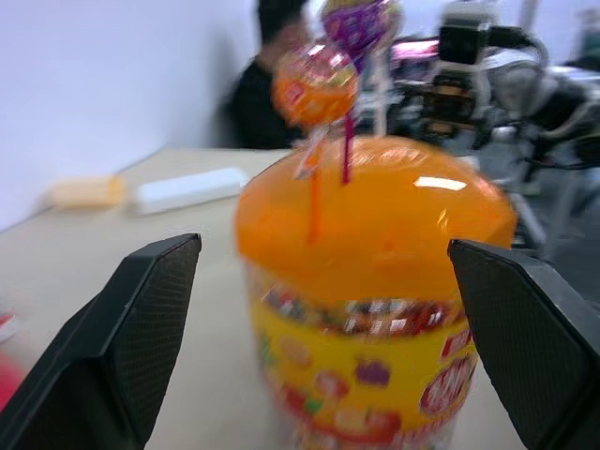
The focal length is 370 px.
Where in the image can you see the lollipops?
(317,82)

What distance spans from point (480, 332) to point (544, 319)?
2.3 centimetres

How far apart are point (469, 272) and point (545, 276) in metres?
0.022

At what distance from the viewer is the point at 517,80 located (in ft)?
1.234

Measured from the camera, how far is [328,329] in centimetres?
15.2

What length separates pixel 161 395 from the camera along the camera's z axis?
74 mm

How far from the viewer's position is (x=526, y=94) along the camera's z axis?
381 mm

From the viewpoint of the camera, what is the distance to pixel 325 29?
12.8 centimetres

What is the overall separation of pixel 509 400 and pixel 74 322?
0.082 m

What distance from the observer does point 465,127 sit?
0.380m

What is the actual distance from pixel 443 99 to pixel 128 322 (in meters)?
0.386

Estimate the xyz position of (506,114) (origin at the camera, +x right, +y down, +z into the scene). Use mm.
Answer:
(221, -120, 391)

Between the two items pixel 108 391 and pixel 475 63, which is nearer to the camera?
pixel 108 391

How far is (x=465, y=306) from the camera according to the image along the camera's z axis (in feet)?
0.305

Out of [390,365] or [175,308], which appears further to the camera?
[390,365]

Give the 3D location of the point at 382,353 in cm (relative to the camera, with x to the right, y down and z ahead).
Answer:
(3.3, 5.2, 15.0)

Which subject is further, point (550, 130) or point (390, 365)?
point (550, 130)

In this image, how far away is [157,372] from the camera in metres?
0.072
